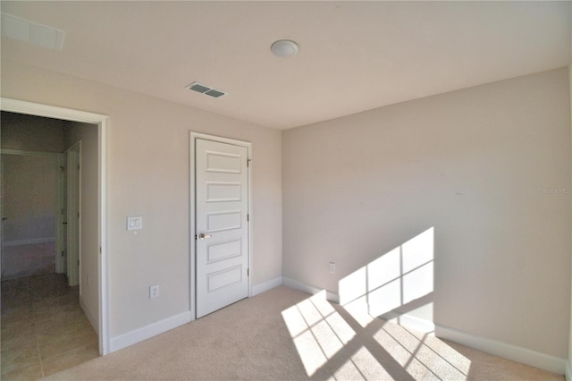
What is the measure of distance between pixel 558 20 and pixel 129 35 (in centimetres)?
257

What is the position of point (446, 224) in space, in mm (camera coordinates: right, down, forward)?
(1614, 346, 2508)

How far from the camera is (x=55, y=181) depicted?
4.30 m

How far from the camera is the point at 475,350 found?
7.61ft

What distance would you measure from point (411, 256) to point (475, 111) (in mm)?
1567

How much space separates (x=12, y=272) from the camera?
177 inches

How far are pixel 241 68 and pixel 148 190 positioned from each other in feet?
5.12

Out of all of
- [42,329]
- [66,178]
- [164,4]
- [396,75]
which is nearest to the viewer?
[164,4]

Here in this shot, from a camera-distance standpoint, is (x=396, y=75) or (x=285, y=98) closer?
(x=396, y=75)

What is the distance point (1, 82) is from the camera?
183cm

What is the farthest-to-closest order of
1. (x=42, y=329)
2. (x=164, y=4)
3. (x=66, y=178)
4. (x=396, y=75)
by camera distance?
(x=66, y=178) > (x=42, y=329) > (x=396, y=75) > (x=164, y=4)

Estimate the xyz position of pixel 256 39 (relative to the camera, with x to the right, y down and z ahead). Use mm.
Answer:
(-194, -977, 1617)

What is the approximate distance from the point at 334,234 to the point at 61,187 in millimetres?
4643

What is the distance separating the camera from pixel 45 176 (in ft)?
21.3

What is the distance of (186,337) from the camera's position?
2564mm

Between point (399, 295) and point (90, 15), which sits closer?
point (90, 15)

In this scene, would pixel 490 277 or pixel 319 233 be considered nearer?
pixel 490 277

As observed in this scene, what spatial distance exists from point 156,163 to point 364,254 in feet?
8.60

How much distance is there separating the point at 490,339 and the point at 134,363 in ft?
10.4

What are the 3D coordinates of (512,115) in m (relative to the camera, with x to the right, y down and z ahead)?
(1.99, -0.66, 2.19)

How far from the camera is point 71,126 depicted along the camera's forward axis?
3621mm

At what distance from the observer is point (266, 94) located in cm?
254

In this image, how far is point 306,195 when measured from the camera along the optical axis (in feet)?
12.2
